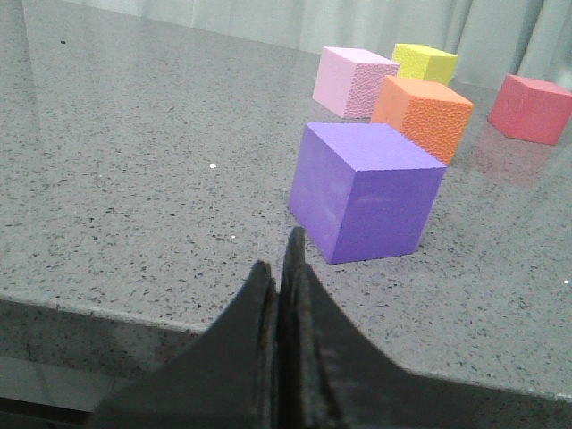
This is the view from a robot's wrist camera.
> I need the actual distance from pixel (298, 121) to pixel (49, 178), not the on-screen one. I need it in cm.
~23.8 cm
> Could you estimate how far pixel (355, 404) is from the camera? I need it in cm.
~5.9 cm
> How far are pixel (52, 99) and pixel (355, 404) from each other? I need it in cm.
~38.9 cm
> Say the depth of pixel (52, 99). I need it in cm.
~37.1 cm
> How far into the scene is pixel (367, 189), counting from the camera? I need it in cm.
~22.4 cm
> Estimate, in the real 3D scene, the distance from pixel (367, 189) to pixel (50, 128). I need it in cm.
~24.2 cm
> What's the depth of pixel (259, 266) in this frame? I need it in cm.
~11.6 cm
